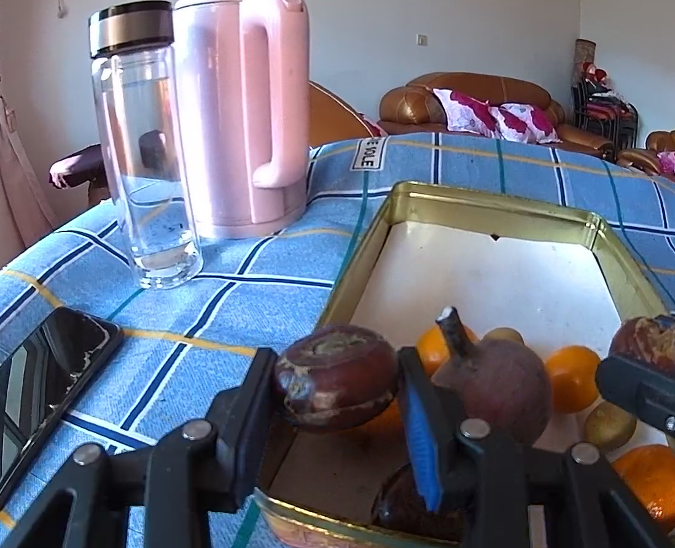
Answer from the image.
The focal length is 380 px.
Less than 1 meter from the camera: is that where point (448,118) is?
(a) Yes
(b) No
b
i need the depth for point (309,448)
(a) 0.153 meters
(b) 0.229 meters
(c) 0.103 meters
(d) 0.342 meters
a
Camera-to-point (285,153) range?
(a) 0.183 meters
(b) 0.268 meters
(c) 0.392 meters
b
From the viewpoint of this shot, is point (573,105) under 7.9 meters away?
(a) No
(b) Yes
b
